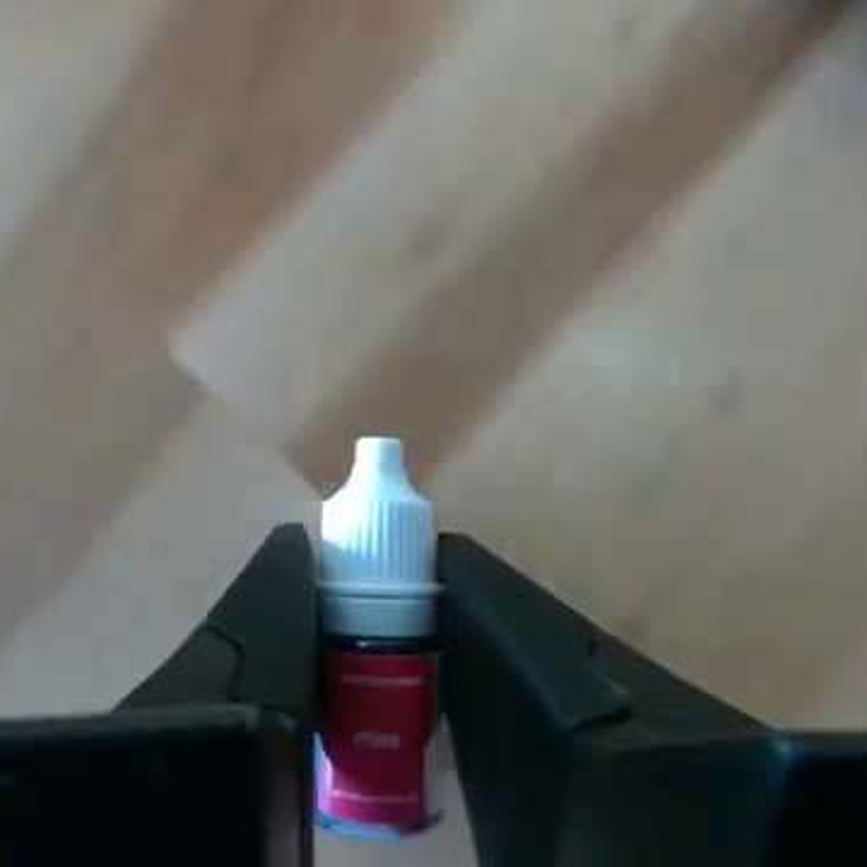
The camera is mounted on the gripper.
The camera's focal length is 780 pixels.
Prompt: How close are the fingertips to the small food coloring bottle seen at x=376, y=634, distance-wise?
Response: approx 2.0 centimeters

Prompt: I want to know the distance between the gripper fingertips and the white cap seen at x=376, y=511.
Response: Roughly 2.0 centimeters.

